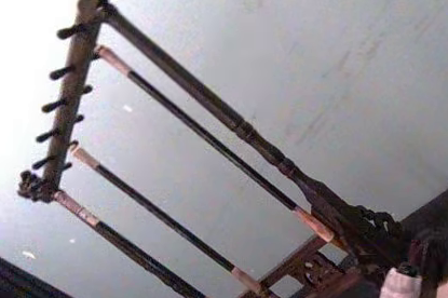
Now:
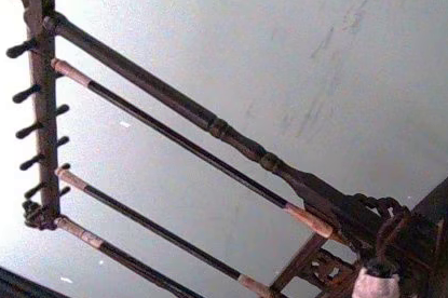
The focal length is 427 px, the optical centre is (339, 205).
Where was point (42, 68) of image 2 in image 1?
[82, 51]
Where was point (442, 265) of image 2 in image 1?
[426, 278]
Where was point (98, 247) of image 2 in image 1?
[94, 226]
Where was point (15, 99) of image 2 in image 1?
[51, 76]
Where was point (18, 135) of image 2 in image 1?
[44, 109]
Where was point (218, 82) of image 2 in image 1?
[230, 83]
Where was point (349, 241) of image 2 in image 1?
[348, 247]
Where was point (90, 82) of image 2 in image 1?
[130, 71]
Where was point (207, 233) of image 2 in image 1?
[190, 225]
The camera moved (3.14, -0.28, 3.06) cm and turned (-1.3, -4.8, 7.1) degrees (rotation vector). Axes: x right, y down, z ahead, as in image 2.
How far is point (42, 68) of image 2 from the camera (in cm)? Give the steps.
Match in image 1: (82, 51)
Lens distortion: small
With the camera's turn undone = (82, 51) rotated by (1.3, 4.8, -7.1) degrees = (110, 77)
Disparity in x = 110 − 42 = 68 px
Pixels from centre = 110 − 339 = -229 px
Depth = (focal length × move right − pixels from centre × move ahead) / disparity = (427 × 3.14 − (-229) × 3.06) / 68 = (1340.78 − (-700.74)) / 68 = 2041.52 / 68 = 30.0 cm
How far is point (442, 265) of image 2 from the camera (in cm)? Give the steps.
Match in image 1: (426, 278)
Lens distortion: small
With the camera's turn undone = (426, 278) rotated by (1.3, 4.8, -7.1) degrees = (472, 256)
Disparity in x = 472 − 442 = 30 px
Pixels from centre = 472 − 339 = 133 px
Depth = (focal length × move right − pixels from centre × move ahead) / disparity = (427 × 3.14 − 133 × 3.06) / 30 = (1340.78 − 406.98) / 30 = 933.8 / 30 = 31.1 cm
